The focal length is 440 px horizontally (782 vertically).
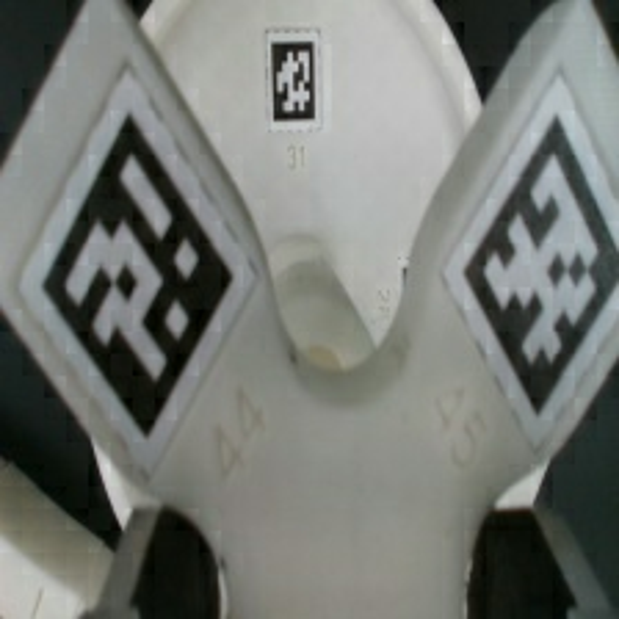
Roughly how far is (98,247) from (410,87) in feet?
0.582

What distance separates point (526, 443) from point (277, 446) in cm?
4.2

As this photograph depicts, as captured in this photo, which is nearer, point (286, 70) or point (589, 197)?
point (589, 197)

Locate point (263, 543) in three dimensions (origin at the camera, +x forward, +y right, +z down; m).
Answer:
(0.075, -0.009, 0.023)

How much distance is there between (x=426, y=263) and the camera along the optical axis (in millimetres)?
71

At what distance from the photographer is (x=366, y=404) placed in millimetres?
72

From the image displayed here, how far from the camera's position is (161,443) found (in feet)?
0.229

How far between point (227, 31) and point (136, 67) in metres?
0.153

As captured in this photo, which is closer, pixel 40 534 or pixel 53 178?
pixel 53 178

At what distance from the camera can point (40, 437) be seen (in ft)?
0.718

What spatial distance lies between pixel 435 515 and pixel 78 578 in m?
0.191

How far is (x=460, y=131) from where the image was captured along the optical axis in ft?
0.698

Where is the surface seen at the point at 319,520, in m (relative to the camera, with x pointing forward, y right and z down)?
(0.075, 0.001, 0.021)

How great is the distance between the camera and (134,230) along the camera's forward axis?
0.209ft

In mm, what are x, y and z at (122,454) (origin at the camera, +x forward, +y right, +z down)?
(69, -30, 13)

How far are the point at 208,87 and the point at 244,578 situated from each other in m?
0.159

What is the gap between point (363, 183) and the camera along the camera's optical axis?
217 mm

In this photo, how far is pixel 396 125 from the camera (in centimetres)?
21.5

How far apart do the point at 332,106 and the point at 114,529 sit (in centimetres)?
16.5

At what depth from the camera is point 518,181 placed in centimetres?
6.6

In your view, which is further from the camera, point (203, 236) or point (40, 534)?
point (40, 534)
